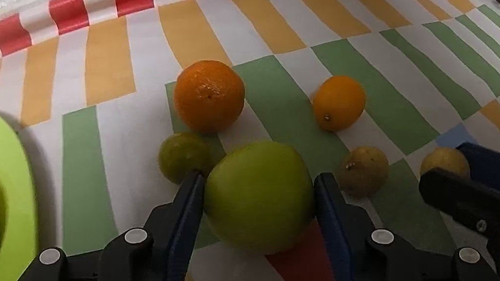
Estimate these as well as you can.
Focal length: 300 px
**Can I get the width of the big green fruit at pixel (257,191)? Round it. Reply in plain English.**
Edge to edge, the big green fruit at pixel (257,191) spans 4 cm.

